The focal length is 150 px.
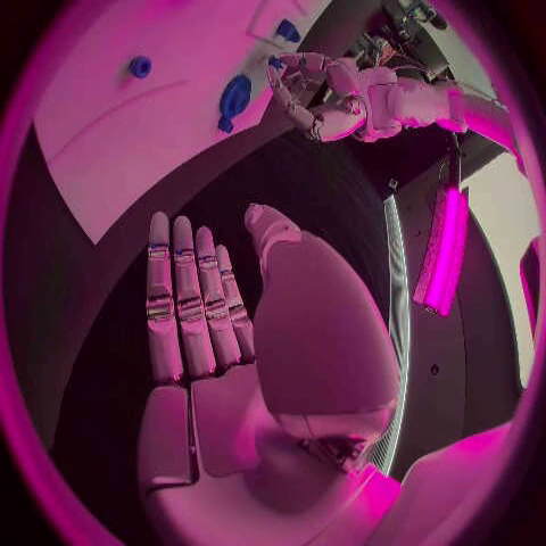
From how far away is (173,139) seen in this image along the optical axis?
14.0cm

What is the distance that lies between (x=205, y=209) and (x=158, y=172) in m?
0.166

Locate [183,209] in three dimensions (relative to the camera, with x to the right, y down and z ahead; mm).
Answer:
(-187, -110, 293)

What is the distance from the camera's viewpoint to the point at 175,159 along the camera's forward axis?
0.169 metres

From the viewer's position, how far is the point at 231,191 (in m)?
0.361

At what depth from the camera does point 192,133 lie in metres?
0.164

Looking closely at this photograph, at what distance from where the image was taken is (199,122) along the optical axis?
0.519 feet

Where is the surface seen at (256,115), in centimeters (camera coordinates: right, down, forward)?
(-2.8, -28.3, 27.3)

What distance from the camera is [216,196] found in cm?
33.8

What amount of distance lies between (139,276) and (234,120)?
289 millimetres

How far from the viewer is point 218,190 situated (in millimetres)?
343

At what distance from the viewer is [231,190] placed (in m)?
0.362

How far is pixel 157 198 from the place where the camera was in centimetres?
19.6

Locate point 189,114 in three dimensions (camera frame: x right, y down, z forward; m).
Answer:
(-0.097, -0.154, 0.132)
